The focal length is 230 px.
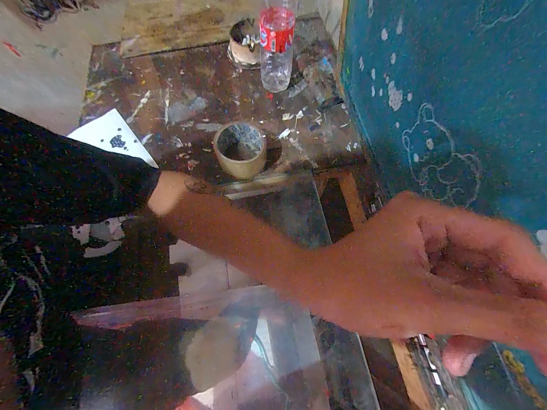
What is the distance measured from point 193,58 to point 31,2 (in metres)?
0.538

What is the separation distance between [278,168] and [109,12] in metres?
0.720

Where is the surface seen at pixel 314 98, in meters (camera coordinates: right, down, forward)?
(0.082, -0.215, 0.463)

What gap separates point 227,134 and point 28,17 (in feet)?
2.521

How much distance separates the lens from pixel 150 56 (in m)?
0.535

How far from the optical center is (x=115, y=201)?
0.317m

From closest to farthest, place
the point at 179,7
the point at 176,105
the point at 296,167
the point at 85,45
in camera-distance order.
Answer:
the point at 296,167 → the point at 176,105 → the point at 179,7 → the point at 85,45

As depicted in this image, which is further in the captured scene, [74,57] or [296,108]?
[74,57]

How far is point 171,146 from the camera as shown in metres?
0.439

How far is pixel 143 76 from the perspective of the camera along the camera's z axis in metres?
0.516

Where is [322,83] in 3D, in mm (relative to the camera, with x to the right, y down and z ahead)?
(100, -247, 468)

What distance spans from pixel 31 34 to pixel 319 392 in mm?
1217

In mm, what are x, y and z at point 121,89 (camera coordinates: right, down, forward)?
(-329, -251, 498)

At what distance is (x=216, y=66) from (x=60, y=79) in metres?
0.692

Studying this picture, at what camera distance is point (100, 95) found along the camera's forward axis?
1.614 ft

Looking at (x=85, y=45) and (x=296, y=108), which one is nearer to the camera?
(x=296, y=108)

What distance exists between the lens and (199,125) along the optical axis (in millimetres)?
453

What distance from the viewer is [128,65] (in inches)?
20.90

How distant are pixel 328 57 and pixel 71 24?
0.770m

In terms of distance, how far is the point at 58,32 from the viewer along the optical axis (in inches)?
27.19

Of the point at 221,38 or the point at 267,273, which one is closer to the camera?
the point at 267,273

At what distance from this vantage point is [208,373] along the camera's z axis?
411mm

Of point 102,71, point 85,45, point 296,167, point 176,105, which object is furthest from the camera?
point 85,45
